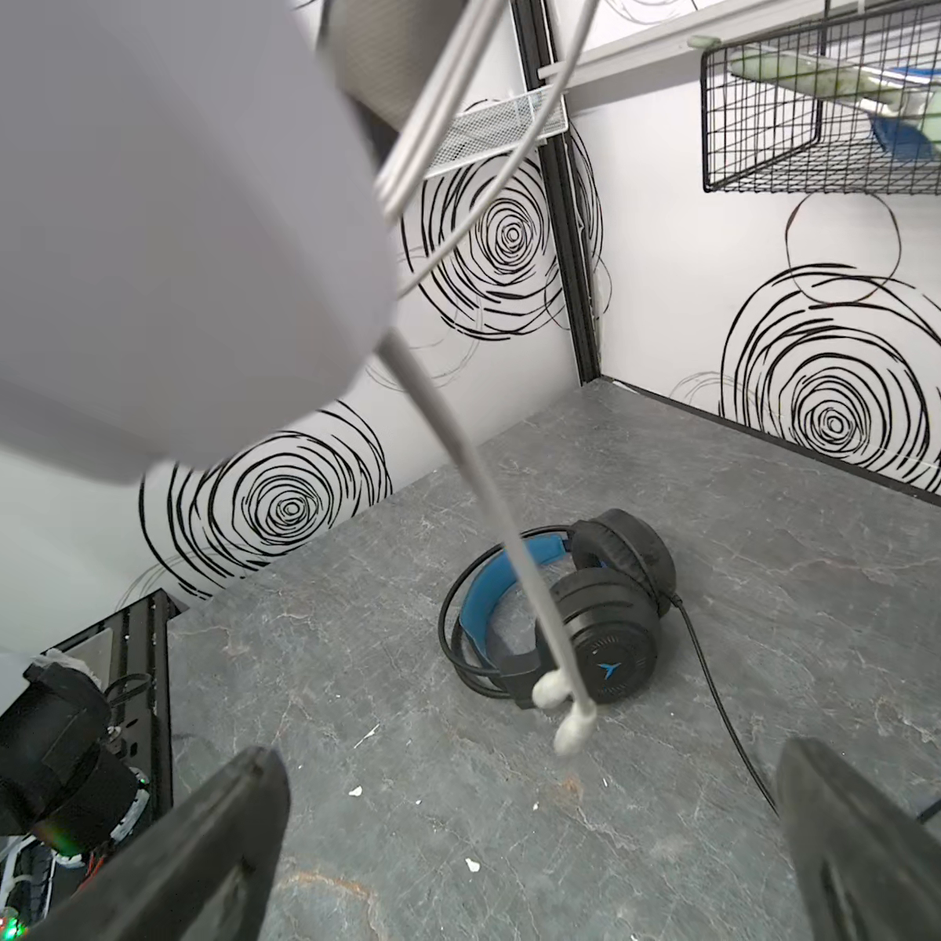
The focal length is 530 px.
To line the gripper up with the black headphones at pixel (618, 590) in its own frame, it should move 2.8 inches to the right and 6.6 inches down.
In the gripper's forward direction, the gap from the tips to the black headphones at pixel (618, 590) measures 10.0 inches.
